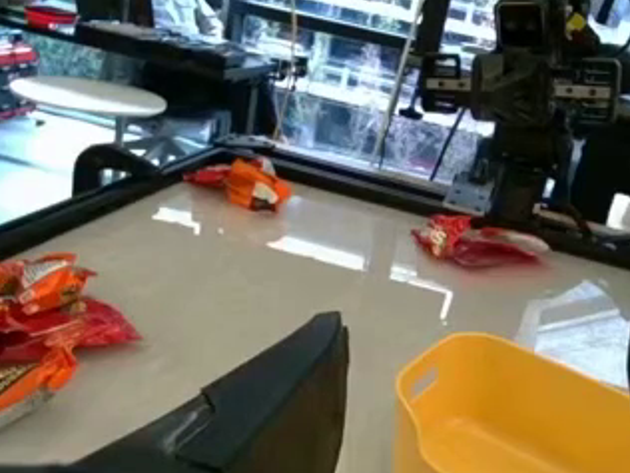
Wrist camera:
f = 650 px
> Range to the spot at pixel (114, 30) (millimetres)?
Around 2222 mm.
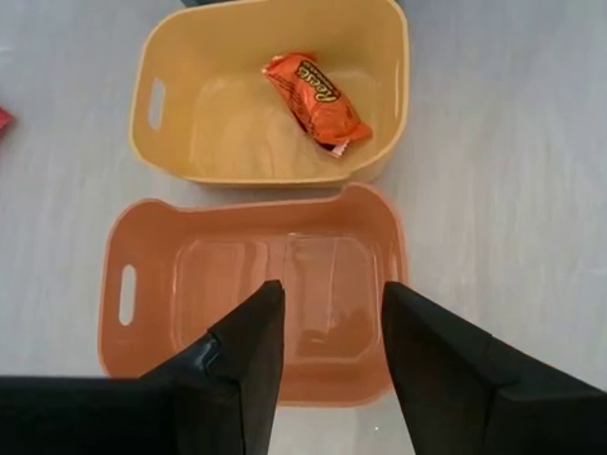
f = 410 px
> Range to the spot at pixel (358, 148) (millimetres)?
Around 262 mm.
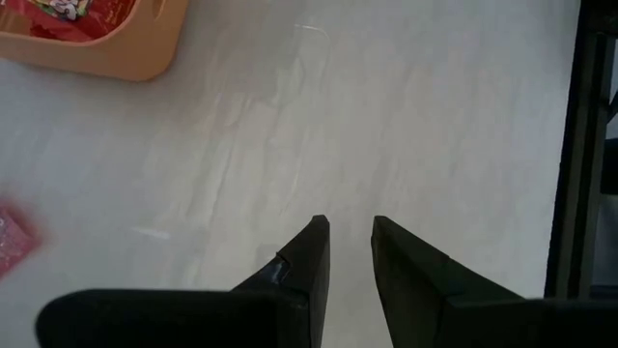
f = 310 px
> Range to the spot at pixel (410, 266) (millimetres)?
Around 68 mm.
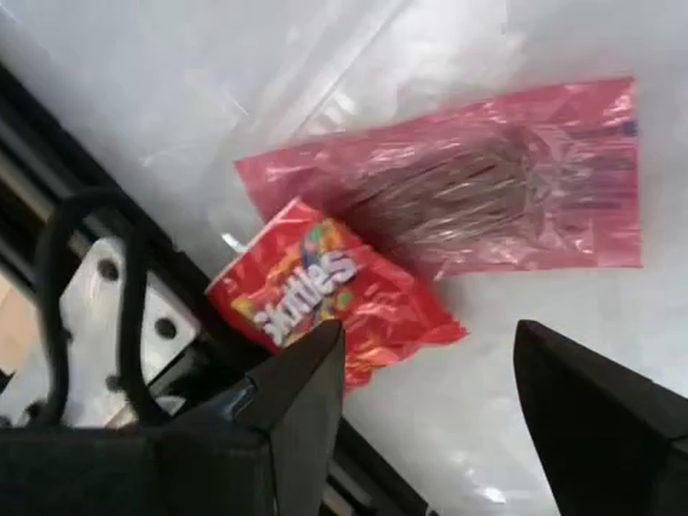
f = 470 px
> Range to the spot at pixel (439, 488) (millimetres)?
Around 193 mm.
